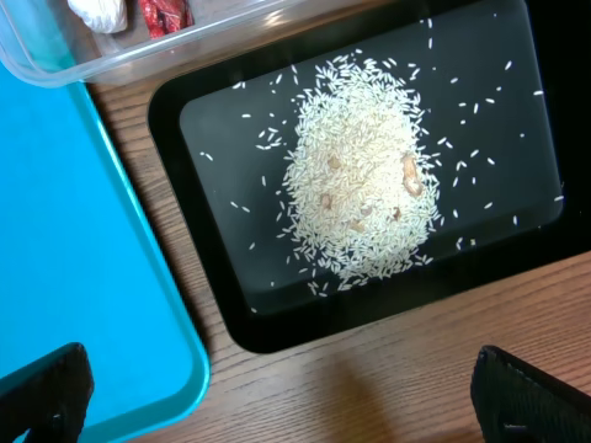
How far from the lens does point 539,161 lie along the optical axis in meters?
0.293

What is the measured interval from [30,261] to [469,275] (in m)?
0.320

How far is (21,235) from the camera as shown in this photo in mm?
279

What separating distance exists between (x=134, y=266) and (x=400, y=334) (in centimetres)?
20.8

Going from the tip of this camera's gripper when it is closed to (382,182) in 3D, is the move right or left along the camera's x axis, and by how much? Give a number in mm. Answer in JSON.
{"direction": "right", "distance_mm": 64}

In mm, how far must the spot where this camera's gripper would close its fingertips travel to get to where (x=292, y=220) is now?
197

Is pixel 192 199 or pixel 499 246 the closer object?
pixel 192 199

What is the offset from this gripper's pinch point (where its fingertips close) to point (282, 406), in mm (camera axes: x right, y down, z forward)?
(-7, 114, 224)

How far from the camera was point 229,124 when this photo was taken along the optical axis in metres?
0.273

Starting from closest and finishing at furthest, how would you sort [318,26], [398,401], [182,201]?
1. [318,26]
2. [182,201]
3. [398,401]

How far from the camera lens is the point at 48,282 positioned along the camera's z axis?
28.7 cm

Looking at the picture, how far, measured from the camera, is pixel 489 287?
308mm

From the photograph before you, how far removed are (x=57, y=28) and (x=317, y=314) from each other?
0.837 feet

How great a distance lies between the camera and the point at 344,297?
30.2 centimetres

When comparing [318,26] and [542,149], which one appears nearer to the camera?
[318,26]

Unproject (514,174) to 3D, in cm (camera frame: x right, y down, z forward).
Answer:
(15.7, -3.4, 29.3)

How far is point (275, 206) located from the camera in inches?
11.25

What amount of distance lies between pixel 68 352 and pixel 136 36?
0.235m

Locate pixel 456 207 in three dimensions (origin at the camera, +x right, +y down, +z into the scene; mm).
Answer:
(117, -10, 295)

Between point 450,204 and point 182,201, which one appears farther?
point 450,204

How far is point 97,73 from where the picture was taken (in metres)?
0.175

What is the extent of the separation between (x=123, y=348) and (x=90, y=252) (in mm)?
79

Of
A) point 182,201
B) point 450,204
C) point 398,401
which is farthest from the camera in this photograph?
point 398,401

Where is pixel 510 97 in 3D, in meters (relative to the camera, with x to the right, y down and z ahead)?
(0.149, -0.086, 0.282)

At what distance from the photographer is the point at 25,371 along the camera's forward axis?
7.5 cm

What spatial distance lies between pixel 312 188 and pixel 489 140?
0.427 feet

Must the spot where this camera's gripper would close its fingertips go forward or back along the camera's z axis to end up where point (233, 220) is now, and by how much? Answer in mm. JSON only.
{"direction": "forward", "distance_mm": 192}
